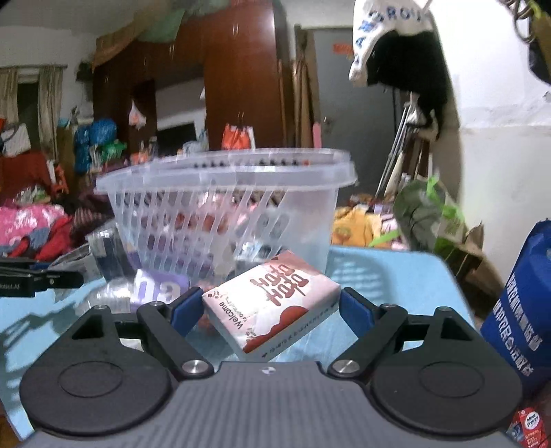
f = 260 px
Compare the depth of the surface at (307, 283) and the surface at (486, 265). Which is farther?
the surface at (486, 265)
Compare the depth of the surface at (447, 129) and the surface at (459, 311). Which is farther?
the surface at (447, 129)
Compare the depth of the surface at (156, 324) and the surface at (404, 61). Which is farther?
the surface at (404, 61)
